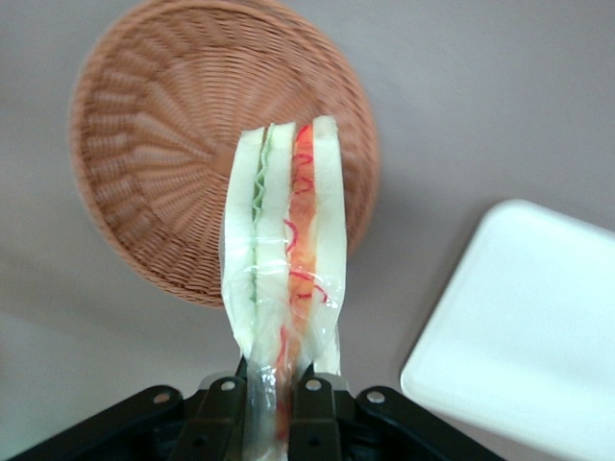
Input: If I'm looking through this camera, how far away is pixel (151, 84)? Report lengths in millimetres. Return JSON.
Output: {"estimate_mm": 367}
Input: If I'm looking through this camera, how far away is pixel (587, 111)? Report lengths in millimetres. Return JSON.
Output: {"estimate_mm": 347}
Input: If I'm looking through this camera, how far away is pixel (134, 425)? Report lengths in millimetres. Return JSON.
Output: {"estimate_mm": 96}
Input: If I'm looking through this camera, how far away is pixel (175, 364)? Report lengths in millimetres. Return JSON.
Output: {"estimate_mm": 493}
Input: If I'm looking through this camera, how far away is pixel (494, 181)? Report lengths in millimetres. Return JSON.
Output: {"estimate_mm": 376}
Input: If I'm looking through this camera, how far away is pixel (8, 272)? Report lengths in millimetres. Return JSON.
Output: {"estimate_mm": 474}
